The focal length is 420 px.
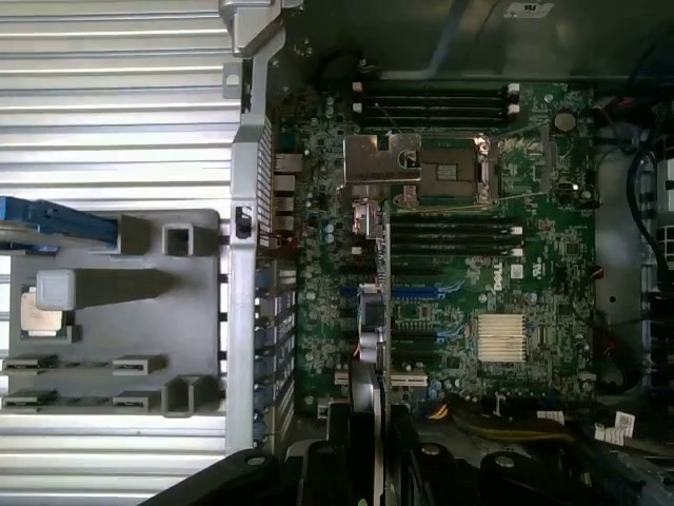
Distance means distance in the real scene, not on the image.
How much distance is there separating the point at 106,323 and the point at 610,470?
0.462 metres

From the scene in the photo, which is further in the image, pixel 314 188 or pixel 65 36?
pixel 65 36

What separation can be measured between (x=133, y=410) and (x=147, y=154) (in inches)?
10.30

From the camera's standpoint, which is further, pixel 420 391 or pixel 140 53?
pixel 140 53

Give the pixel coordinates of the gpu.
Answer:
(370, 317)

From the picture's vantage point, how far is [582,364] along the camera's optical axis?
390 millimetres

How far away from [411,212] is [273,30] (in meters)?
0.201

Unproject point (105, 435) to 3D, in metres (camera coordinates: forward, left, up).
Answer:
(0.425, 0.239, -0.184)

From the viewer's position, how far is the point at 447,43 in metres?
0.346

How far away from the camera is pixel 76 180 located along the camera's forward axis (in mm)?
439

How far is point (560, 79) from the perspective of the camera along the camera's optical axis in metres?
0.398

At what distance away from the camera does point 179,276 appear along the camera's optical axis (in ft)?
1.393

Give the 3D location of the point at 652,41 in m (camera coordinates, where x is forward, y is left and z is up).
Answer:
(0.332, -0.255, 0.175)

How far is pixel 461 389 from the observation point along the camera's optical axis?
1.291 feet

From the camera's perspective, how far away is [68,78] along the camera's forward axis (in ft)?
1.454

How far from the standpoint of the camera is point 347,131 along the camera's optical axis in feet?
1.330

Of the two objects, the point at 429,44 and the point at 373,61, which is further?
the point at 373,61

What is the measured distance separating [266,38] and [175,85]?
0.692ft
